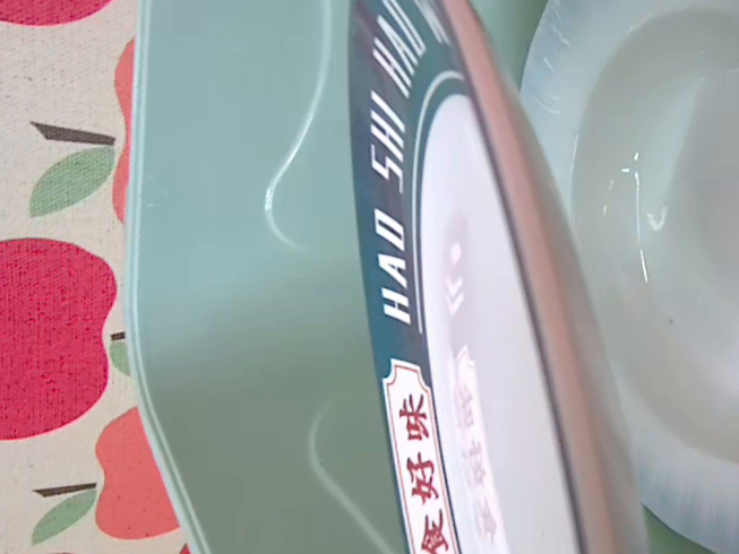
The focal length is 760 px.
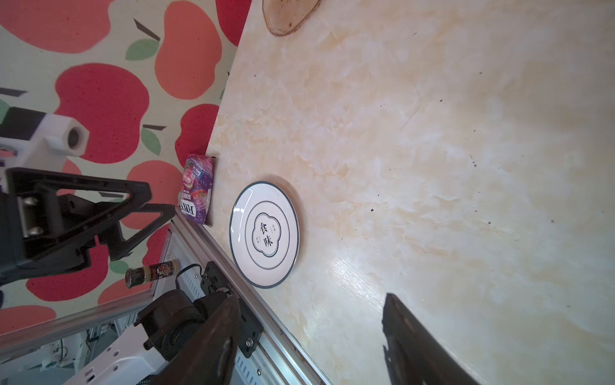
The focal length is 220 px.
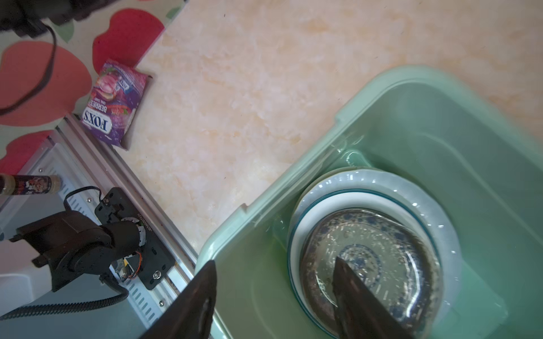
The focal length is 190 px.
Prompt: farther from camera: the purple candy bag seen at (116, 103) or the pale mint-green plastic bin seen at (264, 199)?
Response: purple candy bag

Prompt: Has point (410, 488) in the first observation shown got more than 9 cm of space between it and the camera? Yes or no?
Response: yes

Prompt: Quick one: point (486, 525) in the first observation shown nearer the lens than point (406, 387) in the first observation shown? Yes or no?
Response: yes

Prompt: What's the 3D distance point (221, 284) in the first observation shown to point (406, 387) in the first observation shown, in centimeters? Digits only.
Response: 12.0

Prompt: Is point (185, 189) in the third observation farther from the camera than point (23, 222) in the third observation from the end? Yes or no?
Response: no

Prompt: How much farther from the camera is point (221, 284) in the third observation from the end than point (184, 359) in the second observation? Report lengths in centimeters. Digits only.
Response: 25.0

